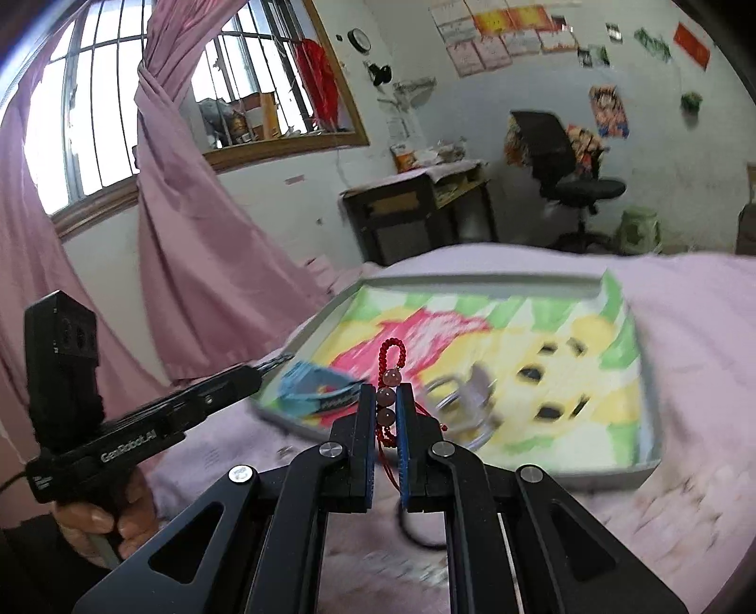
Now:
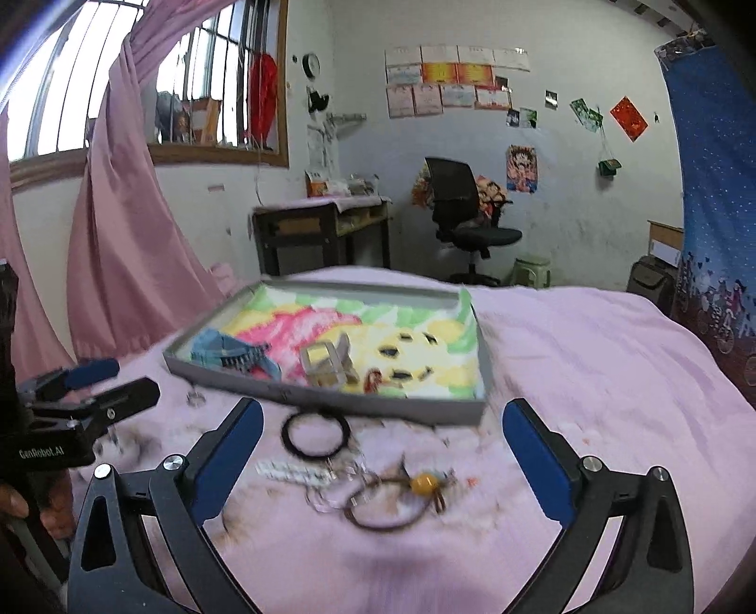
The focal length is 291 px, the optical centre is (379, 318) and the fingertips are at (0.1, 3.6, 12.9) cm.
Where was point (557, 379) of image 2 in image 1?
[723, 398]
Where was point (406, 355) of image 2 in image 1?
[553, 378]
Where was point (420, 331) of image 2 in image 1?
[564, 335]
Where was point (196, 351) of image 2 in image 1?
[285, 395]
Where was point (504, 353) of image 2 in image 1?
[663, 362]
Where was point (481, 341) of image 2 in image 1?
[641, 352]
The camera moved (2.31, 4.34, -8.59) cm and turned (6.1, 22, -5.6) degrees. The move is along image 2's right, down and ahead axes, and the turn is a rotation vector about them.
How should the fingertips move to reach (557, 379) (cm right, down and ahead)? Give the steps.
Same point in image 1: (723, 398)
Lens distortion: too large to triangulate
Depth ≈ 28.0 cm
Right of the camera ≈ 20.1 cm
Down from the camera ≈ 6.9 cm
From the fingertips = (right, down, depth) - fingertips = (20.1, 6.9, 28.0) - (0.1, 3.6, 12.9) = (20.0, 3.3, 15.1) cm
Is that point where the fingertips would close? no
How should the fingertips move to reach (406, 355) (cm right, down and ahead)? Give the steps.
Same point in image 1: (553, 378)
Lens distortion: too large to triangulate
Depth ≈ 33.6 cm
Right of the camera = (x - centre x) × depth / focal length = (406 - 379) × 33.6 / 291 = 3.1 cm
Down from the camera = (y - centre y) × depth / focal length = (355 - 318) × 33.6 / 291 = 4.3 cm
From the fingertips = (right, down, depth) - fingertips = (3.1, 4.3, 33.6) - (0.1, 3.6, 12.9) = (3.0, 0.7, 20.7) cm
Is that point where the fingertips would close? no
